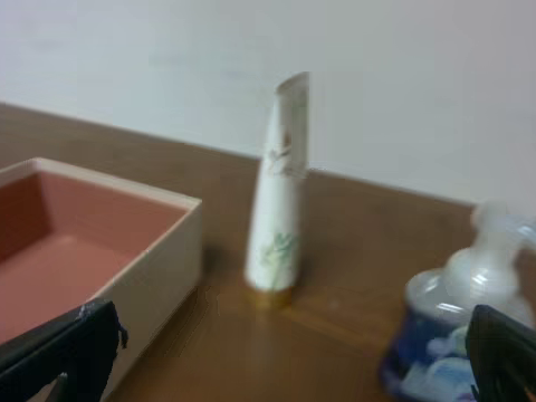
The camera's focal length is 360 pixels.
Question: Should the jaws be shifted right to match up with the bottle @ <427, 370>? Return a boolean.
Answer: true

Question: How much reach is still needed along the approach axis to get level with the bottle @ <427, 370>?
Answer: 109 millimeters

